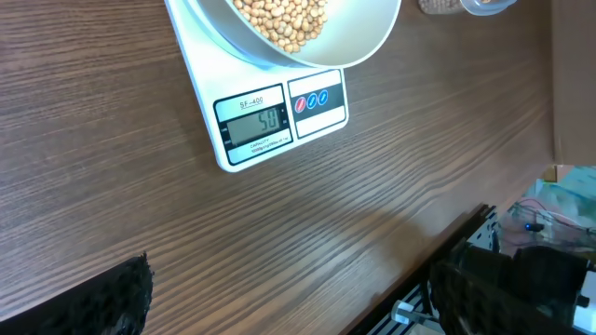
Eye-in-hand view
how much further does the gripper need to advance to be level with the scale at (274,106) 0.193 metres
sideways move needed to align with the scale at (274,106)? left: 0.021 metres
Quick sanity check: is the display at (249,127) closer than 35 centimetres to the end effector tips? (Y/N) Y
